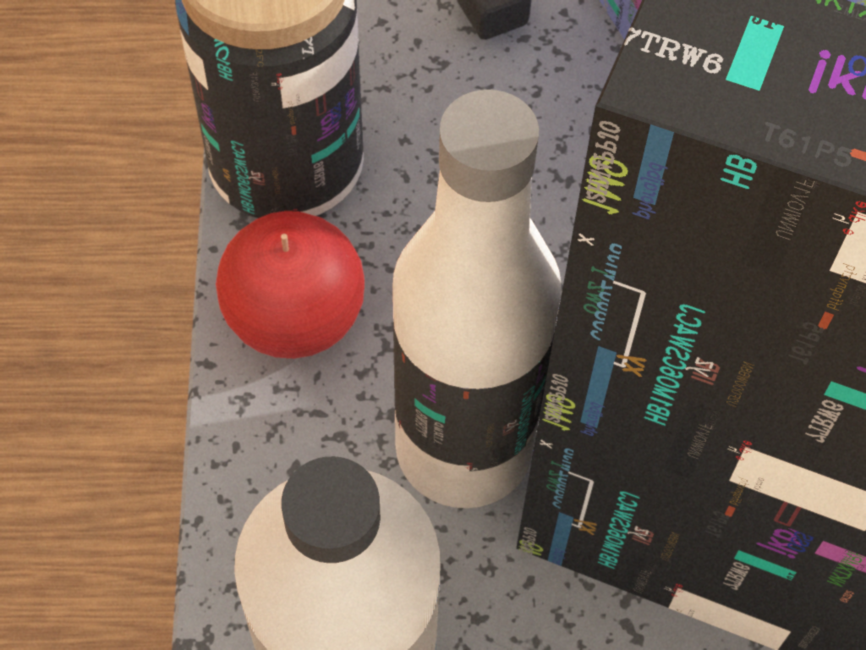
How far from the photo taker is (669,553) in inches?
22.77

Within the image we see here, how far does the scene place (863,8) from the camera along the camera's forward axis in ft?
1.25

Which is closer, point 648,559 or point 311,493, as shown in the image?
point 311,493

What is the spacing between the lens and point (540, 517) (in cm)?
59.8

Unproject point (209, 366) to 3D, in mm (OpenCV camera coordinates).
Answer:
(-100, 18, 677)

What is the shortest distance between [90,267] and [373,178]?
1016 mm

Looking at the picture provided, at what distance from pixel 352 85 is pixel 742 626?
0.915ft

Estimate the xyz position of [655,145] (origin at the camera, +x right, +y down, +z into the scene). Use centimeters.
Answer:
(5.5, -4.4, 37.1)

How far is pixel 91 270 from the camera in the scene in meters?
1.68

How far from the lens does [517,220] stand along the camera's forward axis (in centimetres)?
48.2

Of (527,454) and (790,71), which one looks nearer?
(790,71)

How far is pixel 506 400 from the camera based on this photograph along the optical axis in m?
0.56

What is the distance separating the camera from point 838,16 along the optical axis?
1.251 feet

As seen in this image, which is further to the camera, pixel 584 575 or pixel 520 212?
pixel 584 575

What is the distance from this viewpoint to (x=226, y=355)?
0.68 m

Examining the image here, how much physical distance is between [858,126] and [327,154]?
1.127 feet

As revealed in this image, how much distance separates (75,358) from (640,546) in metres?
1.14

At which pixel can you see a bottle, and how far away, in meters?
(474, 311), 0.511 meters
